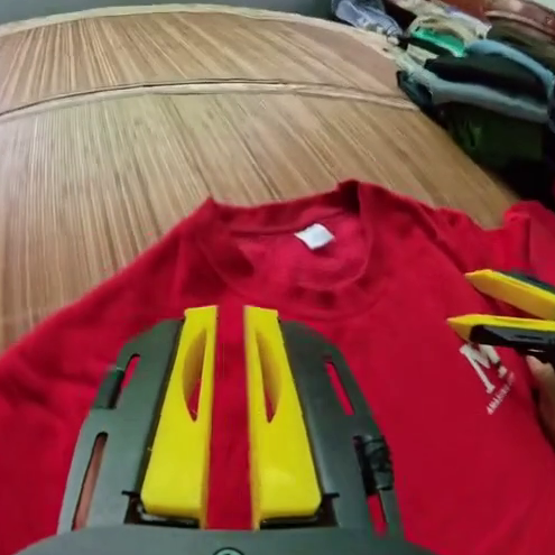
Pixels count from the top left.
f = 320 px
Question: Quick check: how far is point <117, 342> from point <375, 192> (millimeters)?
Answer: Around 319mm

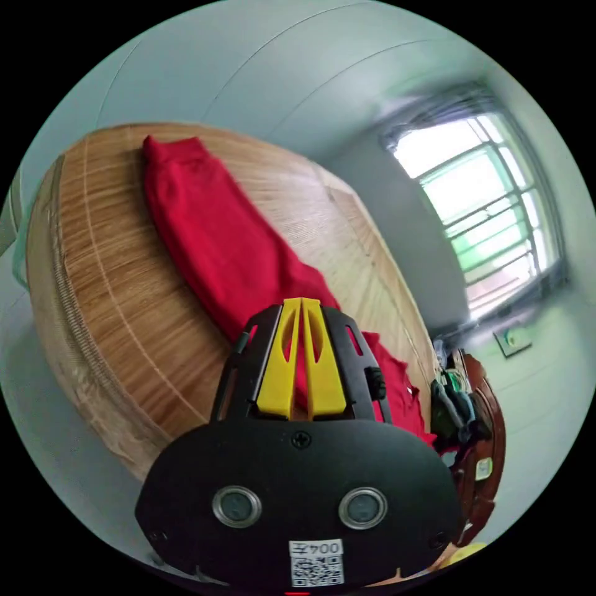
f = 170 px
Question: Quick check: how far is point <326, 236> from point <440, 195> (millimeters)?
Answer: Around 2133mm

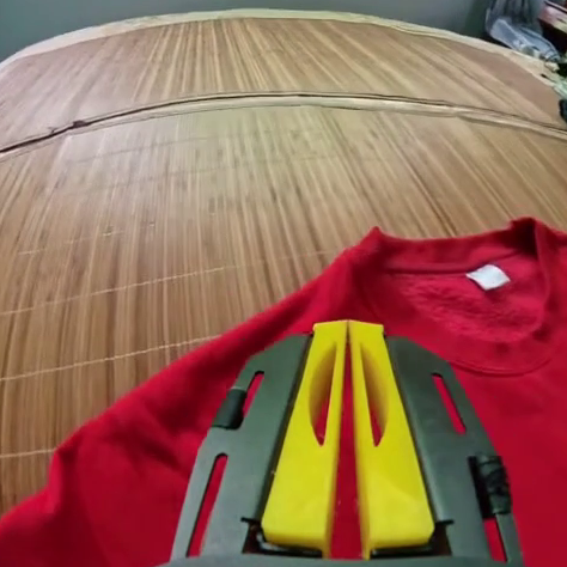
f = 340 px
Question: Quick check: how far is point <79, 105> from point <348, 150> (millimeters)?
Answer: Around 430mm

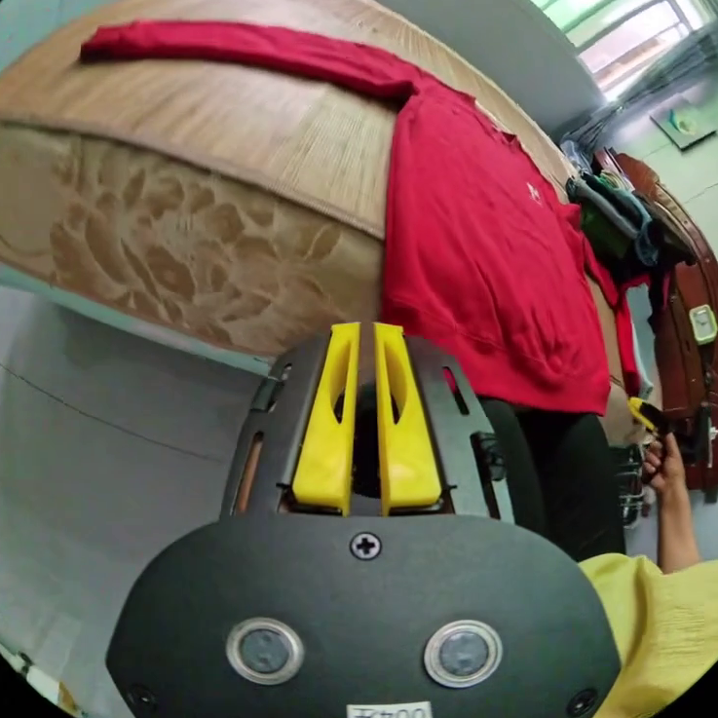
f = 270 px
Question: Quick check: how far is point <272, 292> from point <252, 157> (millimeters)?
Answer: Around 126mm

